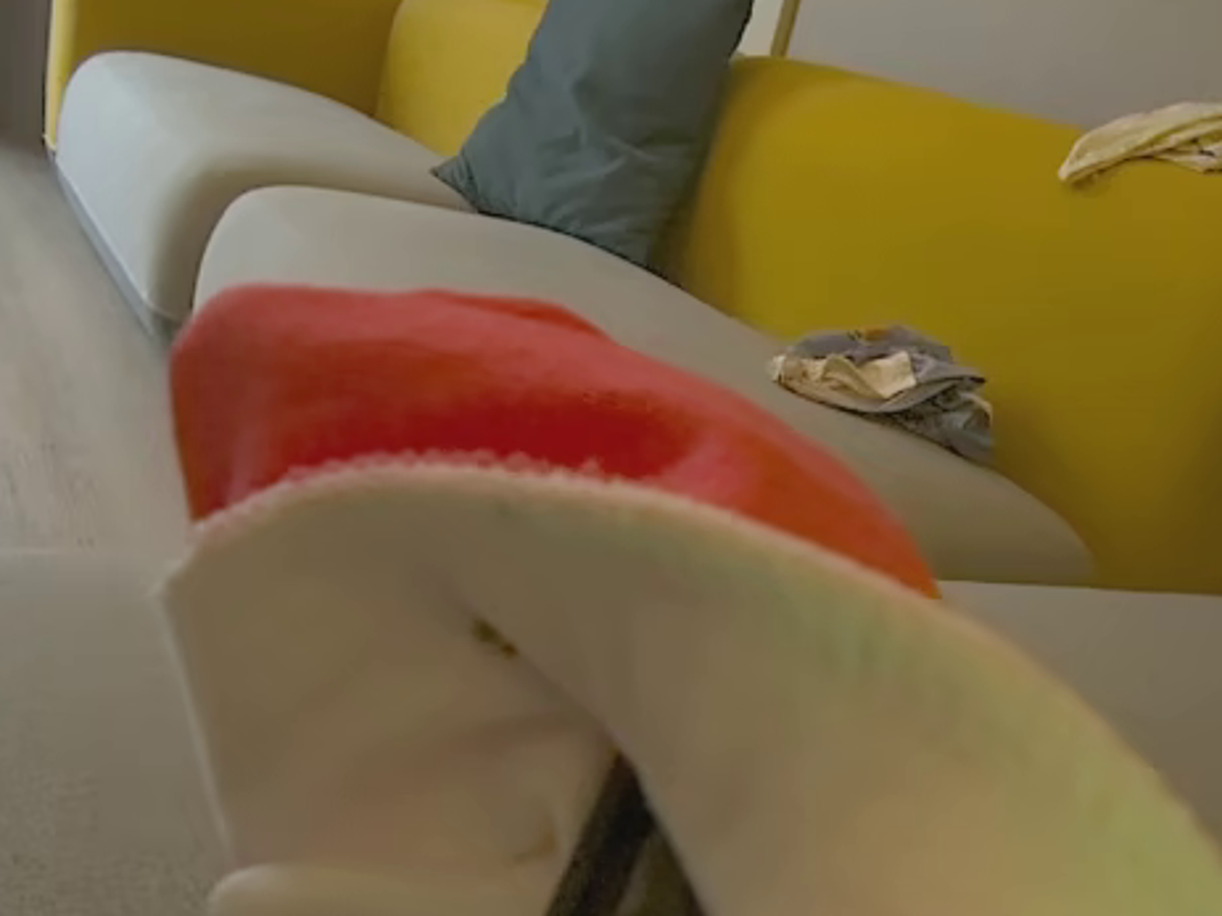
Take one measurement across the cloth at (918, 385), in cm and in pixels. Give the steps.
Real size ≈ 18.7 cm
Opposite edges: (798, 342), (991, 412)
Size in pixels = √((991 - 798)² + (412 - 342)²) = 205 px
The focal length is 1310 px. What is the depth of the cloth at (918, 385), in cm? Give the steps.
Depth = focal length · real size / size in pixels = 1310 · 18.7 / 205 = 119.5 cm
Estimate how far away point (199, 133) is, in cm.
178.7
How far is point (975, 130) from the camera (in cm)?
135.1
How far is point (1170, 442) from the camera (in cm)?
110.8
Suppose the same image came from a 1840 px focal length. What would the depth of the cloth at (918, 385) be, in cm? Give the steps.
Depth = focal length · real size / size in pixels = 1840 · 18.7 / 205 = 167.8 cm
